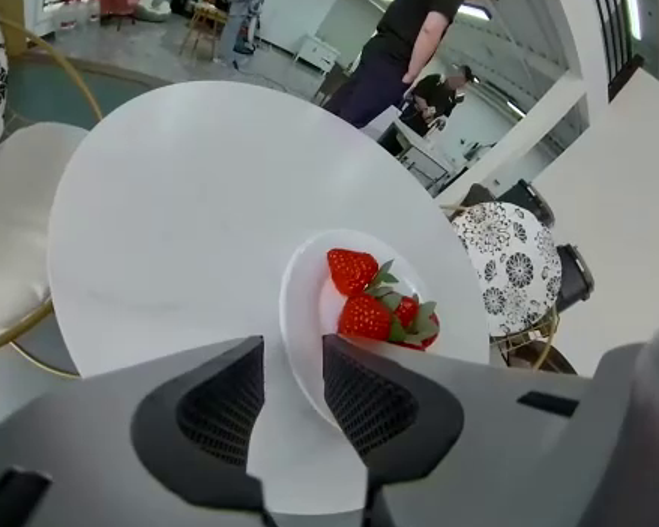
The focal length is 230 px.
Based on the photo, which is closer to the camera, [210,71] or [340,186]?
[340,186]

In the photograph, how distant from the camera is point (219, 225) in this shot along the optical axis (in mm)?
143

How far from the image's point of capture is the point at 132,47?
4.193 ft

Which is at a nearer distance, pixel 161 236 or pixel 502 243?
pixel 161 236

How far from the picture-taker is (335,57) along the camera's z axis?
4065 millimetres

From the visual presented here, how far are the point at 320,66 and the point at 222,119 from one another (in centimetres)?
599.0

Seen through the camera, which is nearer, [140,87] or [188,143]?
[188,143]

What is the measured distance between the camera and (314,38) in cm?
359.2

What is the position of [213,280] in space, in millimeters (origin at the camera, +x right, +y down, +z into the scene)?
(-68, 11, 124)

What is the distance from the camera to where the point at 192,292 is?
112 millimetres

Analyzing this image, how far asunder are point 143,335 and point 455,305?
0.294 meters

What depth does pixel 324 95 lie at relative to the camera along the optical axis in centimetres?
298.4

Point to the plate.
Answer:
(308, 310)

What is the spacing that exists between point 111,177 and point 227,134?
4.77 inches

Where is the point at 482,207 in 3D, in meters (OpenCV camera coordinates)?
(0.475, -0.155, 0.633)

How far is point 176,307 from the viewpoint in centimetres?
10.2

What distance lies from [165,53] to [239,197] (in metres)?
3.339

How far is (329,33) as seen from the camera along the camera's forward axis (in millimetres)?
3636
